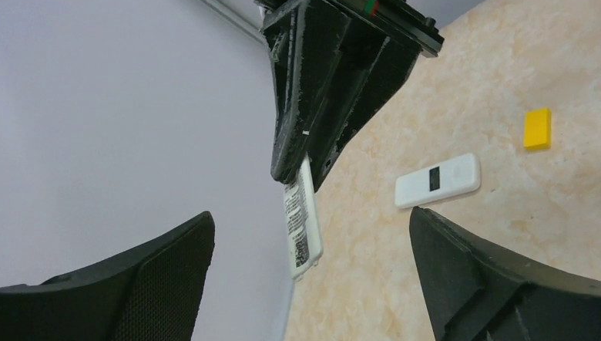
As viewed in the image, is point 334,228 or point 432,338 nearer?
point 432,338

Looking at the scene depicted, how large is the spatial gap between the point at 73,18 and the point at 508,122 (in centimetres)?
72.2

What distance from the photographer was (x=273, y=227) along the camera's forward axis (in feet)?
2.309

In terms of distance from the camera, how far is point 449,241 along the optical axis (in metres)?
0.108

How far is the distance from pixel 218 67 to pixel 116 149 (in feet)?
0.935

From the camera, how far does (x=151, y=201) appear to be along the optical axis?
584 mm

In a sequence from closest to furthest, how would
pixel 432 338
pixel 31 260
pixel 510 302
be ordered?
1. pixel 510 302
2. pixel 432 338
3. pixel 31 260

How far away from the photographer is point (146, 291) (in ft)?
0.278

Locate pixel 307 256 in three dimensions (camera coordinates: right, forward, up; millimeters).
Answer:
(3, 130, -34)

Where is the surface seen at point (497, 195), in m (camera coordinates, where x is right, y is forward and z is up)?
(0.244, 0.399, -0.031)

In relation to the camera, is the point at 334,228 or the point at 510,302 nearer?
the point at 510,302

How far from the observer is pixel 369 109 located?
15.9 cm

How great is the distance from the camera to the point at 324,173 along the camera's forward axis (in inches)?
6.37

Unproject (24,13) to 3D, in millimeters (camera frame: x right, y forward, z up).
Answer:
(-444, 557, 252)

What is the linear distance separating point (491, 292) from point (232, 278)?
59.3 cm

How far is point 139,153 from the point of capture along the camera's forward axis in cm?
59.6

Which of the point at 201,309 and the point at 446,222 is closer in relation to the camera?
the point at 446,222

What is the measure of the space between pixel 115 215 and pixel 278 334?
361 millimetres

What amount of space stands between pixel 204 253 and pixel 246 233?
546 mm

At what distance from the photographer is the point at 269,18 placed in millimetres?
202

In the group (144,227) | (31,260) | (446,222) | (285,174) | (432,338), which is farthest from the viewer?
(144,227)

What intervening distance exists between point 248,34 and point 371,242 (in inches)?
22.70

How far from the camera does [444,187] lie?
1.472 ft
